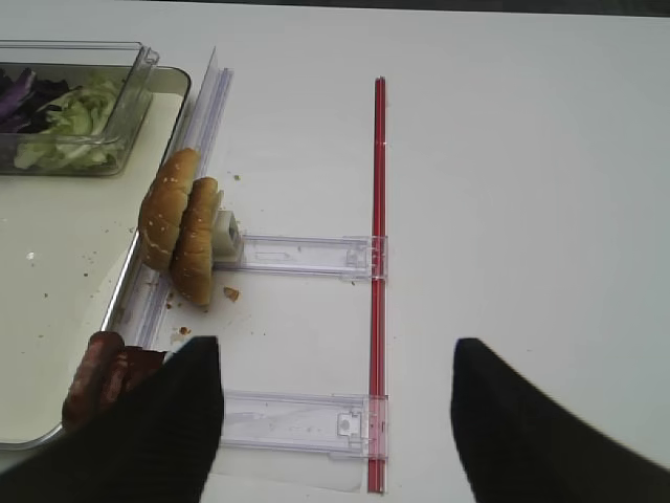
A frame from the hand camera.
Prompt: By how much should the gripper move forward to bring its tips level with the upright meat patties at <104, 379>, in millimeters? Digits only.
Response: 134

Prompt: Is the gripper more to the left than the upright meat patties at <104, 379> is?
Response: no

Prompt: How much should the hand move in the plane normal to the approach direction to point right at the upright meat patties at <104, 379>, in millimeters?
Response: 127 to the left and 102 down

